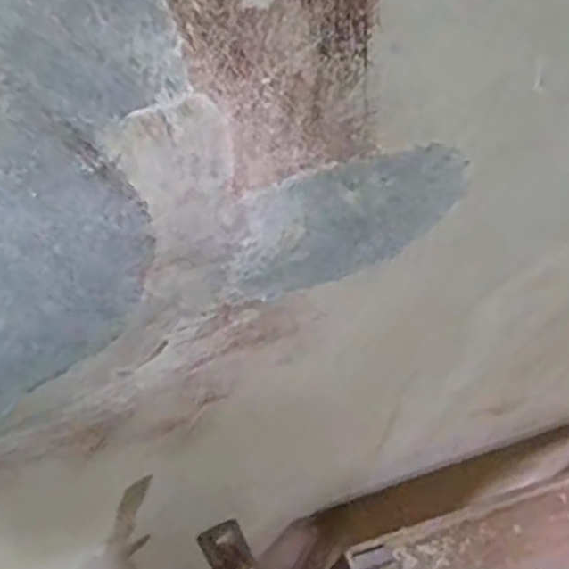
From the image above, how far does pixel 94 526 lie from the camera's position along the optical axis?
669 mm

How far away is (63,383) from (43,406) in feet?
0.089

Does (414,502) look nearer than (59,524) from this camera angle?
No

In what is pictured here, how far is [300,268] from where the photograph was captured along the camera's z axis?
436 mm

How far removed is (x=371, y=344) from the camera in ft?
1.840

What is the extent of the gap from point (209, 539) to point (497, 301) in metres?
0.296

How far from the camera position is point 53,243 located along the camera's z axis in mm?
327

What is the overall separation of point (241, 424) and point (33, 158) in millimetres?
356

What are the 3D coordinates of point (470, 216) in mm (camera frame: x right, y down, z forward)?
(116, -42, 459)

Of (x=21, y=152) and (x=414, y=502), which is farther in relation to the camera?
(x=414, y=502)

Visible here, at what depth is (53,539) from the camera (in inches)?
26.08

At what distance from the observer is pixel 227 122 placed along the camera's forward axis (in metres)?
0.313

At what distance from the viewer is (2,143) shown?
0.893 feet

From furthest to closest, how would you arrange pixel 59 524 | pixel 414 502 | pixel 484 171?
pixel 414 502
pixel 59 524
pixel 484 171

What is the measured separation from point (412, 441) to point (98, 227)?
1.971 feet

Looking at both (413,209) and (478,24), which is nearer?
(478,24)

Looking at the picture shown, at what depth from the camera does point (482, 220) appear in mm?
470

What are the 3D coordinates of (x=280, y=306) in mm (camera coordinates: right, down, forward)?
(-3, 15, 463)

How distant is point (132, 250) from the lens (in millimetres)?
356

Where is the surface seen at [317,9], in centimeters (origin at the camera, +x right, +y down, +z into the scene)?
(1.2, -10.6, 28.5)

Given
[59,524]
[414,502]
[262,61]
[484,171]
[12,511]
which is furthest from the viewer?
[414,502]

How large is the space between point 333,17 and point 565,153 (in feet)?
0.713

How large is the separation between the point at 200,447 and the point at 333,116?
1.153 ft
